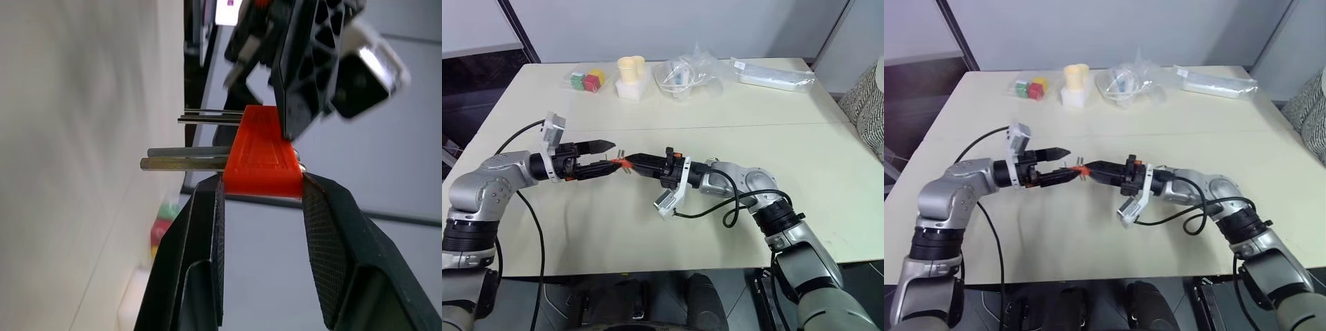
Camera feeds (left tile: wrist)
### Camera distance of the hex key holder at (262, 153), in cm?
10.4

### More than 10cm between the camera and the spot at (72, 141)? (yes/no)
yes

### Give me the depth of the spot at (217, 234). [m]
0.068

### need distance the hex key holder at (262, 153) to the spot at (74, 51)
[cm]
17.1

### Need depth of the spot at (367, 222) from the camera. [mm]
66

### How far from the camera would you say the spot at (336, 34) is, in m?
0.110

